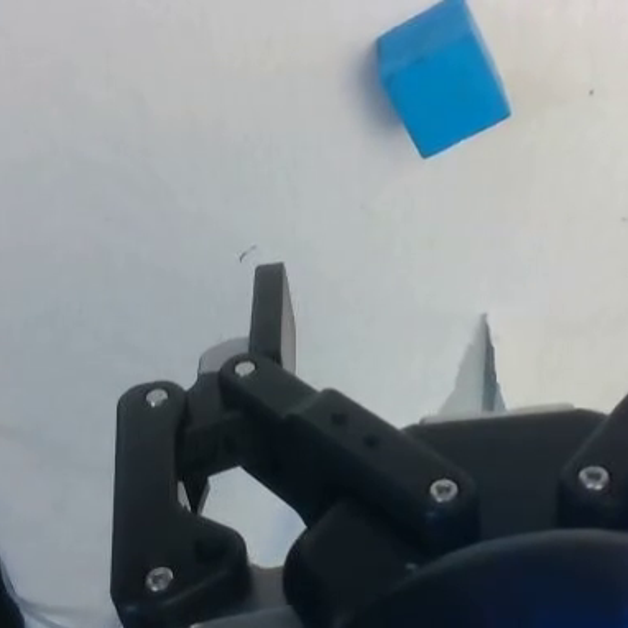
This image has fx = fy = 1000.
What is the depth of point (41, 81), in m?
0.543
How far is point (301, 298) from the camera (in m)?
0.631
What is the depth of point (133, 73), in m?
0.538
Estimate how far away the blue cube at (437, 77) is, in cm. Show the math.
Real size ≈ 5.0 cm
Edges: (391, 101), (487, 53)
Size in pixels = √((487 − 391)² + (101 − 53)²) = 107 px
Depth = focal length × real size ÷ size in pixels = 1000 × 5.0 ÷ 107 = 46.7 cm
